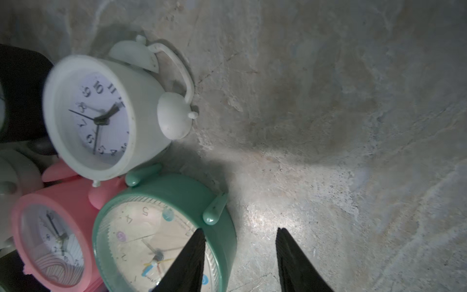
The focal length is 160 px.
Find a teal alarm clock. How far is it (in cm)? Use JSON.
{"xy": [146, 223], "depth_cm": 14.3}
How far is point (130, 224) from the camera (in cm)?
14.6
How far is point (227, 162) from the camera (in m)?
0.148
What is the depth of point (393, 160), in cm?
12.0
